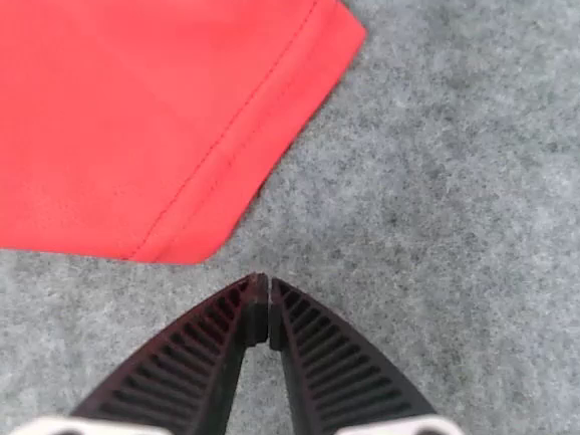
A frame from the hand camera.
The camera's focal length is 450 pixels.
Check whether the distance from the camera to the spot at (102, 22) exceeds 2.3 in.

Yes.

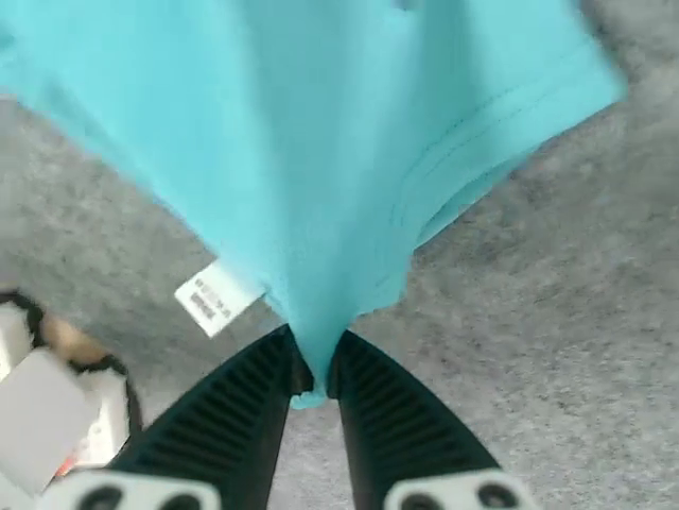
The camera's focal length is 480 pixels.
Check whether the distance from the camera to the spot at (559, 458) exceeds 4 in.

Yes.

